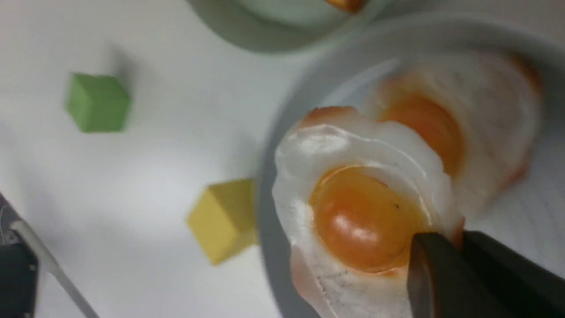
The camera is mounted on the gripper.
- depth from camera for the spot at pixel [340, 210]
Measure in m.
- 0.111 metres
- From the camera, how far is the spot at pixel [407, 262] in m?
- 0.111 metres
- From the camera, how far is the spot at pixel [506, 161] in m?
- 0.154 metres
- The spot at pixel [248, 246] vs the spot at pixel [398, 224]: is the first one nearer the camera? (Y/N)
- N
